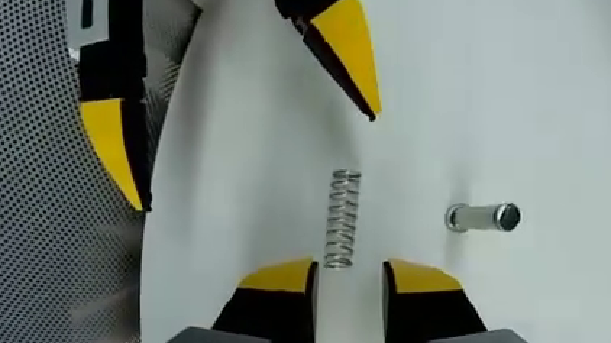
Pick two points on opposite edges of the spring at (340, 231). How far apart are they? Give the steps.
Real span ~ 5.4 cm
Edges: (337, 268), (346, 170)
Span in pixels = sqrt((346 - 337)**2 + (268 - 170)**2) = 98 px
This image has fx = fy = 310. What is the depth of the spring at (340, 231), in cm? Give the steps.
Distance = focal length * real span / span in pixels = 310 * 5.4 / 98 = 17.1 cm
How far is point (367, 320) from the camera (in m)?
0.145
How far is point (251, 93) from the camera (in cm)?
18.4
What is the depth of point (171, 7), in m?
0.187
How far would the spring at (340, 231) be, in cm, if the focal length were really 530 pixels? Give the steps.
Distance = focal length * real span / span in pixels = 530 * 5.4 / 98 = 29.2 cm
